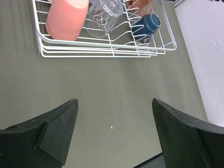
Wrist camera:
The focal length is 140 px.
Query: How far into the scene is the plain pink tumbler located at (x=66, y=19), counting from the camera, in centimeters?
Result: Roughly 25.5 centimeters from the viewpoint.
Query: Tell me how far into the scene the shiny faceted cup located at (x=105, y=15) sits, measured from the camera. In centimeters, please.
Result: Around 31.7 centimeters.
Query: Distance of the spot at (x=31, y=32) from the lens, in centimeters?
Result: About 30.9 centimeters.
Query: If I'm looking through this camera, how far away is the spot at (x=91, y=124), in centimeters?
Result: Depth: 33.3 centimeters.
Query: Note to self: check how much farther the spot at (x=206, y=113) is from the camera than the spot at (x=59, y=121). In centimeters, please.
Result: The spot at (x=206, y=113) is farther by 56.1 centimeters.
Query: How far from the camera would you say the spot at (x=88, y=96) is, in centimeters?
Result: Roughly 34.8 centimeters from the viewpoint.
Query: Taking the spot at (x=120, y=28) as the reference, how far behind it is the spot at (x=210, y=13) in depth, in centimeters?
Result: The spot at (x=210, y=13) sits 21.7 centimeters further back.
